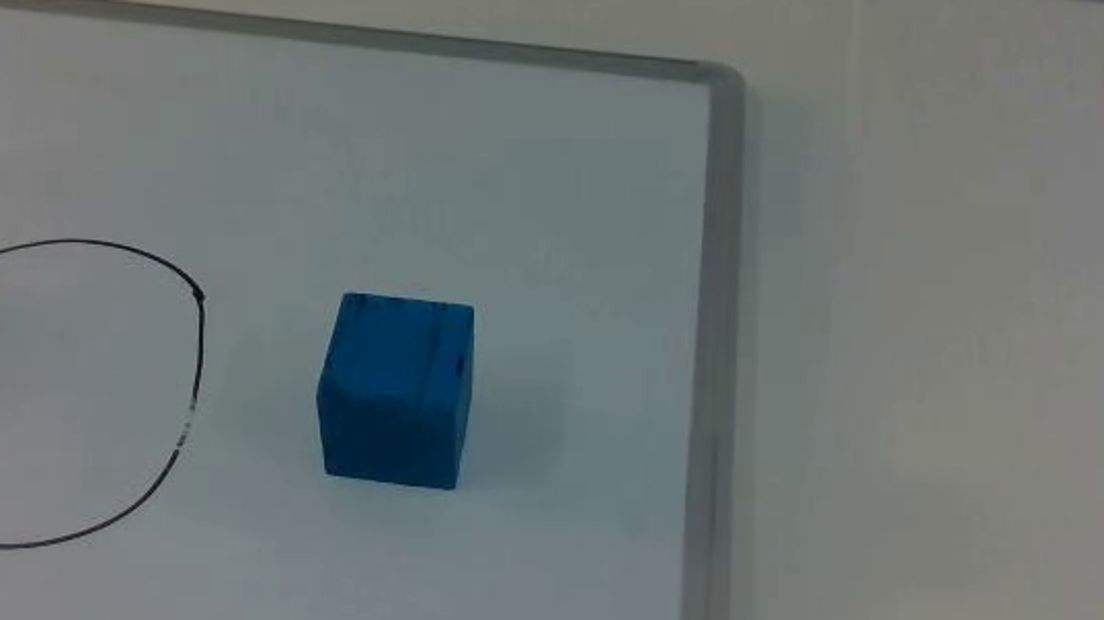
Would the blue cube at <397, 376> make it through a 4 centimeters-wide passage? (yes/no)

no

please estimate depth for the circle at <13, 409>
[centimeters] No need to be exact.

The camera is 49 centimeters from the circle at <13, 409>.

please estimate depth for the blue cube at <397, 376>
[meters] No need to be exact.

About 0.44 meters from the camera.

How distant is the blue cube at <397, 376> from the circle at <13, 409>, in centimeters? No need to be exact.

Best guess: 16 centimeters.

